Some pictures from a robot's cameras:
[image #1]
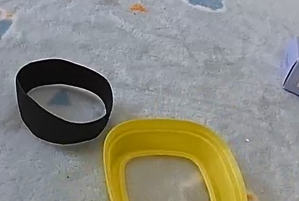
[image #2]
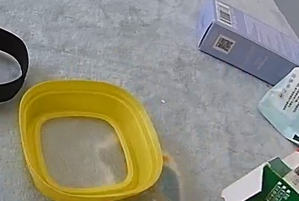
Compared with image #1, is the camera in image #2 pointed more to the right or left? right
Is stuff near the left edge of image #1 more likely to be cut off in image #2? yes
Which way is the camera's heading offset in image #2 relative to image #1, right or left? right
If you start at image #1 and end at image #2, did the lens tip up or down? down
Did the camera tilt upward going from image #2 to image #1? yes
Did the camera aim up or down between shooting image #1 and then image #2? down
